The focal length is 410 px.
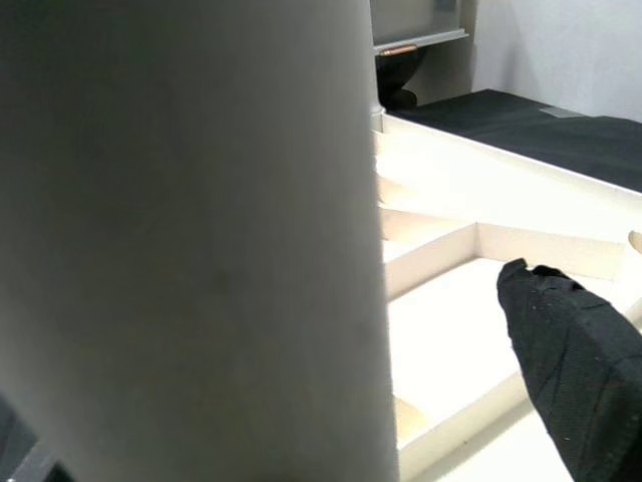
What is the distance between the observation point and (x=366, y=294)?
0.052m

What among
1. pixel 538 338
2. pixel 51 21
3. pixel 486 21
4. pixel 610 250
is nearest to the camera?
pixel 51 21

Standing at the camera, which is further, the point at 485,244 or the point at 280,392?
the point at 485,244

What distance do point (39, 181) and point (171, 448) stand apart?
4.2 centimetres

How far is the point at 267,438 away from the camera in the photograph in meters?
0.058

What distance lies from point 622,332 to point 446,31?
890 millimetres

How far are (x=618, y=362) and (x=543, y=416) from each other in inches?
0.95

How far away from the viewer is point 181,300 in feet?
0.153

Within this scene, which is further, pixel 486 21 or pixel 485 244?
pixel 486 21

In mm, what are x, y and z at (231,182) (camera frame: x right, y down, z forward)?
(-10, -6, 44)

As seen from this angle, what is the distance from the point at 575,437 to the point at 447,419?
12.5 cm

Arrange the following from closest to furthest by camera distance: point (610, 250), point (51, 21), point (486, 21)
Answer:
point (51, 21) → point (610, 250) → point (486, 21)

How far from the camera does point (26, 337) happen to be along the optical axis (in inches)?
2.05

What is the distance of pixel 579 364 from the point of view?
7.0cm

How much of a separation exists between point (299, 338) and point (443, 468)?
177 mm

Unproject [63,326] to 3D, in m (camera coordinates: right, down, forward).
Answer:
(-0.033, 0.012, 0.050)

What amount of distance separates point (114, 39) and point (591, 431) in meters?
0.087

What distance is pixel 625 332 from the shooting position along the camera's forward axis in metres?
0.069

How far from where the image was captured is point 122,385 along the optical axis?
54 mm

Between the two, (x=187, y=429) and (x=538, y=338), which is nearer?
(x=187, y=429)

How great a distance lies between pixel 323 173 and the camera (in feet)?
0.150

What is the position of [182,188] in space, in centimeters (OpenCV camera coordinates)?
(-1.6, -0.5, 4.4)

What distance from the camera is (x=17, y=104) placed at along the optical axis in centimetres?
3.9
